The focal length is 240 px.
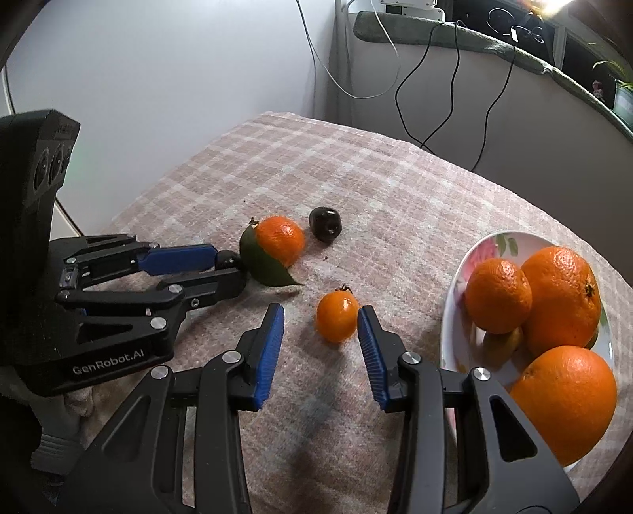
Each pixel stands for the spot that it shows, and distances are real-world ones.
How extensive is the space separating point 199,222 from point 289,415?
170 mm

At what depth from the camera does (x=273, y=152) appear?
264 mm

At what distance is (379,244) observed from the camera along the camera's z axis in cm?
17.5

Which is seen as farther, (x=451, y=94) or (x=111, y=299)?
(x=451, y=94)

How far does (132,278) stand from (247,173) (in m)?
0.155

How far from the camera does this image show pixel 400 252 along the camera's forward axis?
17.0 cm

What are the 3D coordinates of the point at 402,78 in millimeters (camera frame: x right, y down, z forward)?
(180, -366, 402)

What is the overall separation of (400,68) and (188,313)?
0.559 meters

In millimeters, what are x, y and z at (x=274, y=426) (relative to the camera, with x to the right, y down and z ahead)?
(-23, 91, 100)

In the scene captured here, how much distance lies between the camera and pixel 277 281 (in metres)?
0.151

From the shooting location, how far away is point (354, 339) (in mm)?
132

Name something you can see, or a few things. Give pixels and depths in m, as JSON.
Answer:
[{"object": "white bowl", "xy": [455, 316], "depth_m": 0.105}, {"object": "small orange tomato", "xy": [337, 316], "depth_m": 0.122}, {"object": "green leaf", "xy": [265, 263], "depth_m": 0.146}]

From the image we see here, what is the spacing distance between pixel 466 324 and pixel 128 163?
376mm

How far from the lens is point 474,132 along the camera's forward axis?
398 mm

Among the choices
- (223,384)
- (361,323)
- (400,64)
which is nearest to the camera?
(223,384)

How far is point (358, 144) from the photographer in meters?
0.270

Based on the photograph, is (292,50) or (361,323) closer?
(361,323)

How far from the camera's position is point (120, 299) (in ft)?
0.263
